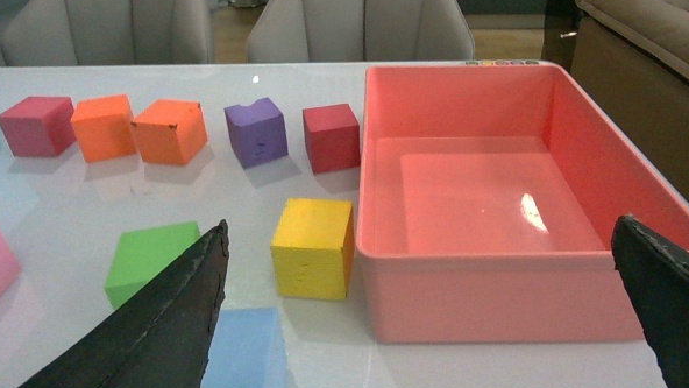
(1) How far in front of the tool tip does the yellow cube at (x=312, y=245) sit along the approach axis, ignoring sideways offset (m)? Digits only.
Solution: 0.201
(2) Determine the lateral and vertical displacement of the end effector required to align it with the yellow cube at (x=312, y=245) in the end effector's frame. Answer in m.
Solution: left by 0.050 and down by 0.200
